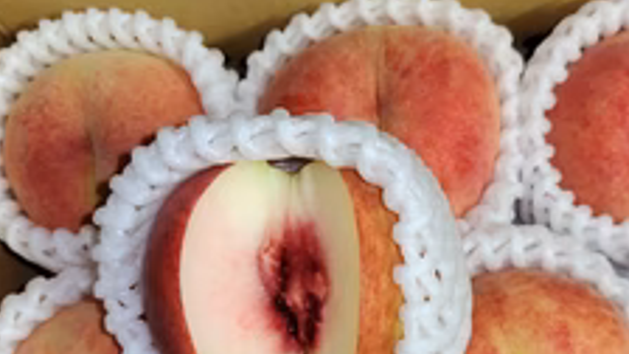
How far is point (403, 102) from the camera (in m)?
0.24
